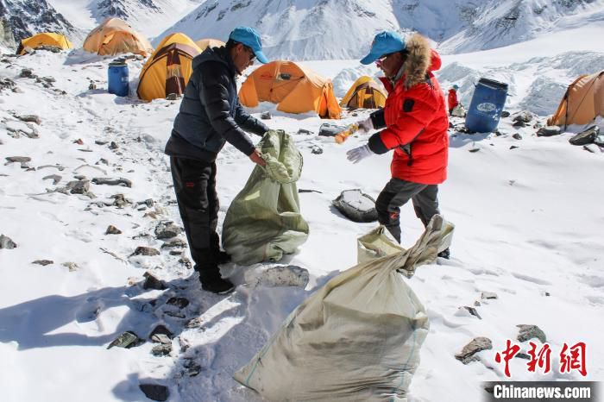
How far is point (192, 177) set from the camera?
113 inches

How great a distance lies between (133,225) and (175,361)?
6.22ft

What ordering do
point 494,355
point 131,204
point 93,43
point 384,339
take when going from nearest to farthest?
point 384,339
point 494,355
point 131,204
point 93,43

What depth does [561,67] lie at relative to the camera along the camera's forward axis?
27922 millimetres

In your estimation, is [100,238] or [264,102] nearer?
[100,238]

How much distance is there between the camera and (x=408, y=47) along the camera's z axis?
286 centimetres

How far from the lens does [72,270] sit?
304 centimetres

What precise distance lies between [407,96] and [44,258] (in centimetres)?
272

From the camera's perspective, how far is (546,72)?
90.4ft

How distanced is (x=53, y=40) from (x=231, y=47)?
19573mm

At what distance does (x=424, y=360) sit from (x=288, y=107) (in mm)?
9597

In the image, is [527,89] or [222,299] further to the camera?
[527,89]

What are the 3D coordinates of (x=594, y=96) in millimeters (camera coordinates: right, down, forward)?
(6072, -2173, 9172)

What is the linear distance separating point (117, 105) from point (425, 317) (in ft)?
32.1

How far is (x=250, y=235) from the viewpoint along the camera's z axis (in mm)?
3260

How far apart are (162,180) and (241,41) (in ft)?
10.1

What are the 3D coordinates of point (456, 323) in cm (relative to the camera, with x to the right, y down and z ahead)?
(93, 74, 265)

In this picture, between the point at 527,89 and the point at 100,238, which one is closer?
the point at 100,238

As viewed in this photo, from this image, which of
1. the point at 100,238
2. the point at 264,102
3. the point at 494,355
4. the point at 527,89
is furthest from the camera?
the point at 527,89

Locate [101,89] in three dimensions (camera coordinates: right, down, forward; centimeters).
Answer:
(-510, -284, 1126)

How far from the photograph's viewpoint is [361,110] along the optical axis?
502 inches

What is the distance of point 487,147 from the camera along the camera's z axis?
730cm

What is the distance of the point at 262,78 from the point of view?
11.7 metres
